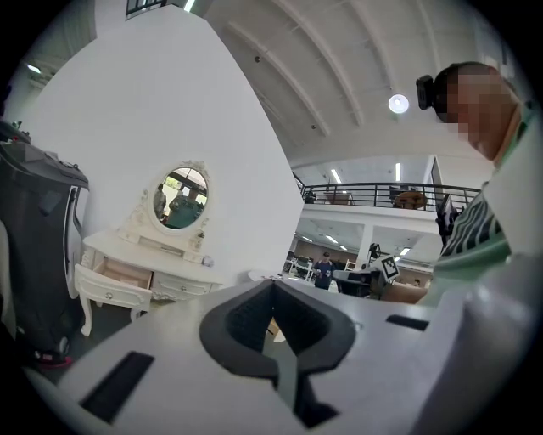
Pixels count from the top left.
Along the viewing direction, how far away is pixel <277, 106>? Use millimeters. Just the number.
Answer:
4138
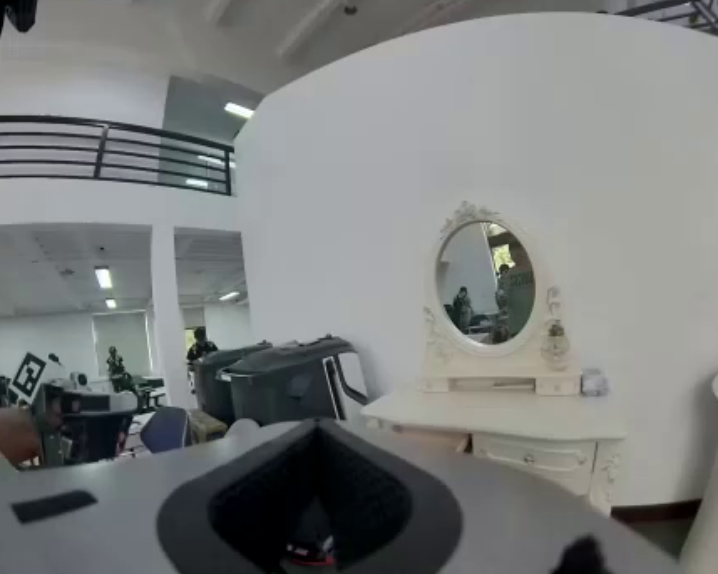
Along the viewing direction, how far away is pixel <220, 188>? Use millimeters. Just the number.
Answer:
2693
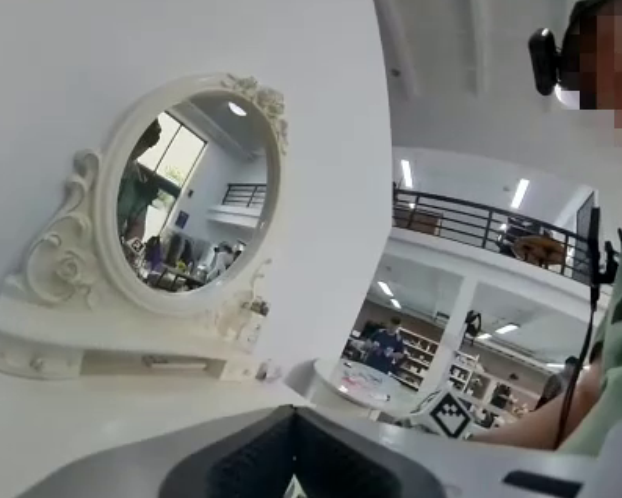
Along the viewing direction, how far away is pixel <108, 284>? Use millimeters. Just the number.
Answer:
415
